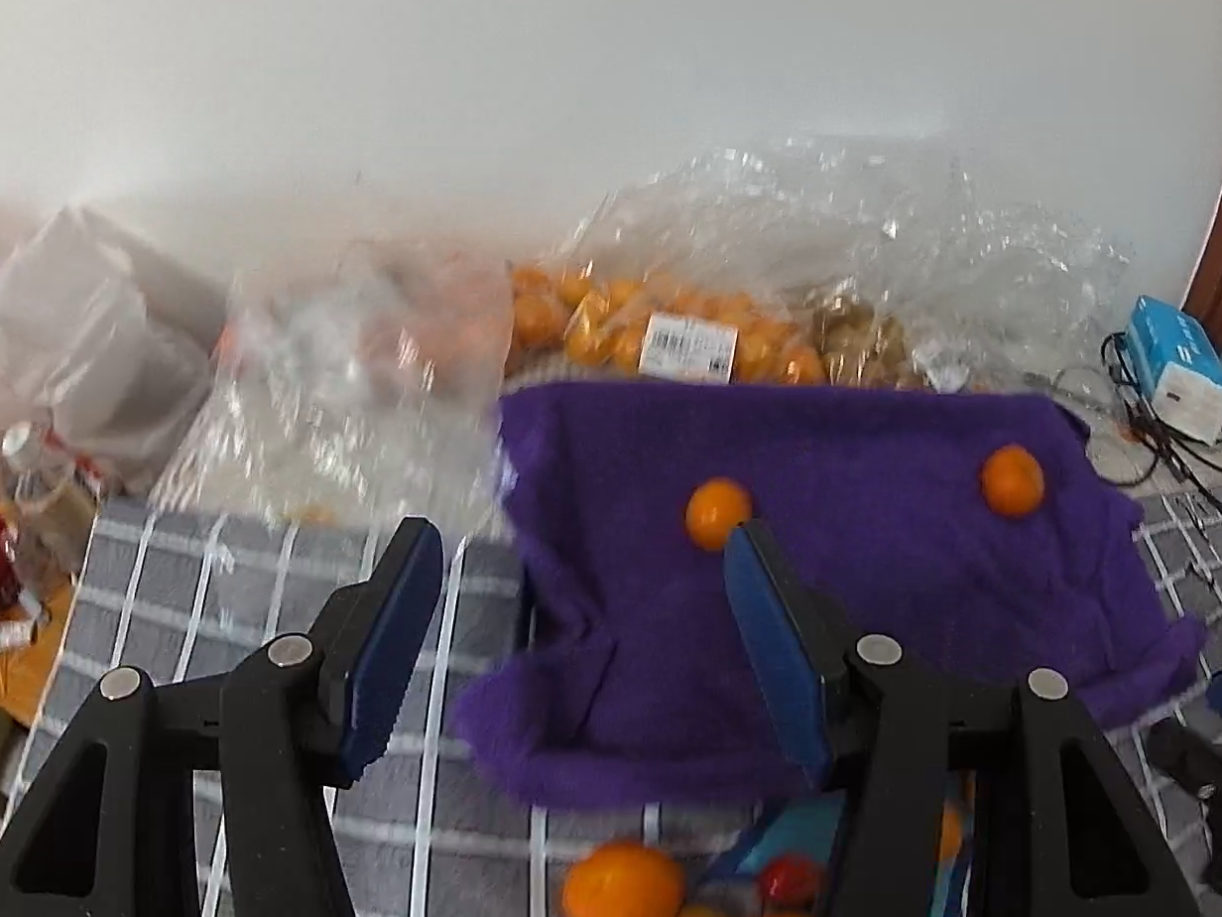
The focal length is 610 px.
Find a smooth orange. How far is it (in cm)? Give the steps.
Position in the image: (717, 503)
Endpoints: (691, 538), (739, 485)
Span in pixels = sqrt((739 - 691)^2 + (538 - 485)^2) = 72 px
Real span ≈ 3.3 cm
Depth = focal length * real span / span in pixels = 610 * 3.3 / 72 = 28.0 cm
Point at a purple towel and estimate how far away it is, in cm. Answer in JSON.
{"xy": [634, 692], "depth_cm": 22.2}
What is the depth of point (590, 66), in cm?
37.6
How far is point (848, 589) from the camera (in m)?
0.258
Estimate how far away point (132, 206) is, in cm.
43.4
